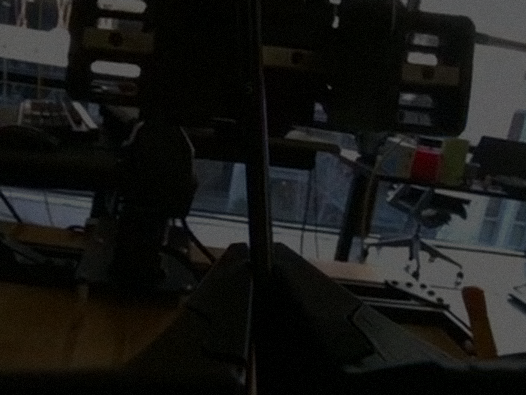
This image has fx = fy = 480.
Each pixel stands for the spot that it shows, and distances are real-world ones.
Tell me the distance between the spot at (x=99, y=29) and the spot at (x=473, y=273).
377.2 cm
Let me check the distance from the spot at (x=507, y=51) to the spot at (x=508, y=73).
16.6 cm
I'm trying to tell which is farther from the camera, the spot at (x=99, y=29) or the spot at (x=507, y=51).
the spot at (x=507, y=51)
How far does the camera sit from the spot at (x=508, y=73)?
374.6 cm
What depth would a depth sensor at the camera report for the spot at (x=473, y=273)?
358.9 cm
